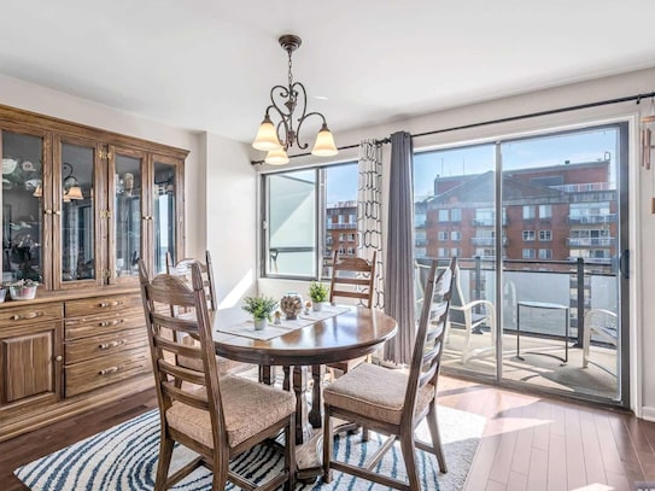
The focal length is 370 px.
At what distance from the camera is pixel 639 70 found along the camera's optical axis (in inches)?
112

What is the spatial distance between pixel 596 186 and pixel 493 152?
84 centimetres

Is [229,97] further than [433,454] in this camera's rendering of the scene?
Yes

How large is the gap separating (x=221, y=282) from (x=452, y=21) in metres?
3.45

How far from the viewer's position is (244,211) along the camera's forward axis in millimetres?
4670

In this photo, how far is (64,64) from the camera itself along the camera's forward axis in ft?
8.34

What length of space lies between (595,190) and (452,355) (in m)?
1.91

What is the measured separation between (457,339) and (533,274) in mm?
940

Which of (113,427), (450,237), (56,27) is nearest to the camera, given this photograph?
(56,27)

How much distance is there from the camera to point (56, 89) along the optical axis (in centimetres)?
295

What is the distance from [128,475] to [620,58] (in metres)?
4.11

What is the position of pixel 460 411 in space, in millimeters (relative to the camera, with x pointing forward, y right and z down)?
(2878, 1011, 1278)

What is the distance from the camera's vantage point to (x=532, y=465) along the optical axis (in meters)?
2.21

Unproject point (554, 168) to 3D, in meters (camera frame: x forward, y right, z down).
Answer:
(3.26, 1.93, -0.66)

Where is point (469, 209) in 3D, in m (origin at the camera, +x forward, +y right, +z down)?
(3.62, 1.36, -0.35)

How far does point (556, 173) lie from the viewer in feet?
10.7

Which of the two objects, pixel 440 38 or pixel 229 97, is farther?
pixel 229 97

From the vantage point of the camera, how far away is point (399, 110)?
11.9 ft

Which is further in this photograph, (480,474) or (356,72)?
(356,72)

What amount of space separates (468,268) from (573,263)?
825 millimetres

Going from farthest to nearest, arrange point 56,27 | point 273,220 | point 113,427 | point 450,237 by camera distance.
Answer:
1. point 273,220
2. point 450,237
3. point 113,427
4. point 56,27

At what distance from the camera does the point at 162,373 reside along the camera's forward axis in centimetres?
168

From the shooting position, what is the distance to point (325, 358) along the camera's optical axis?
1756mm
